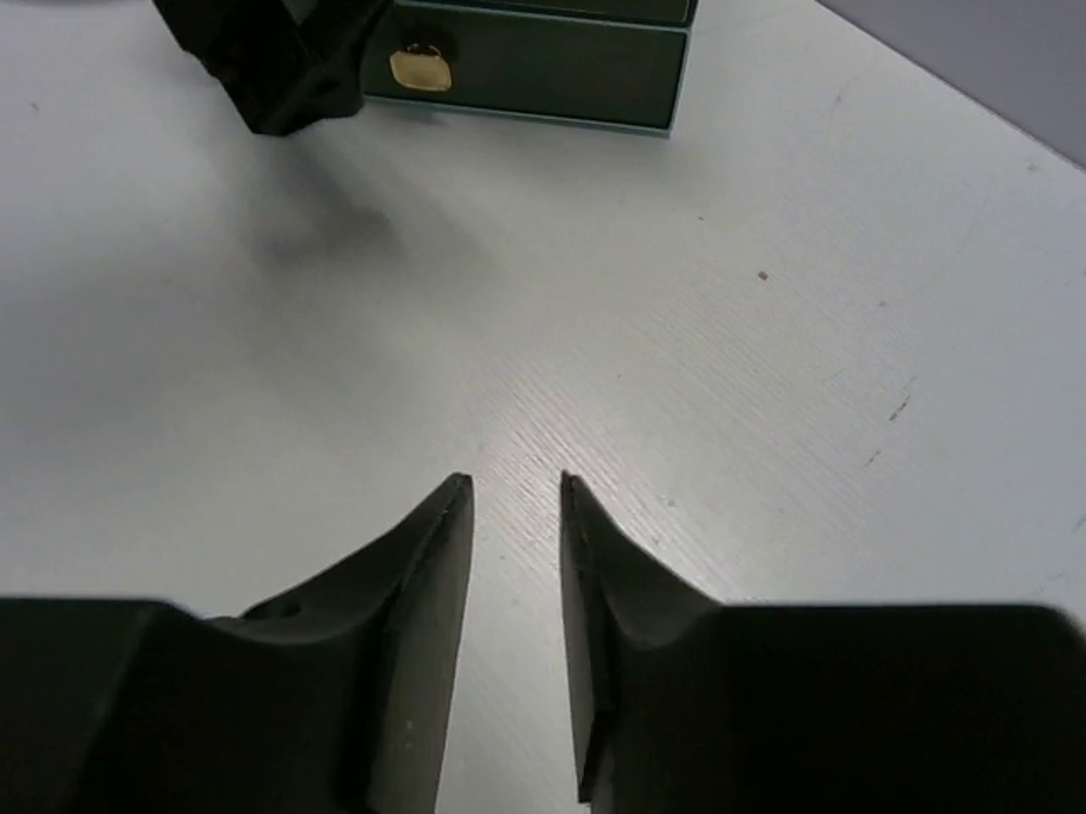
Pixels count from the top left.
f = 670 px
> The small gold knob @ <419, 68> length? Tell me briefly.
close to 3.9 centimeters
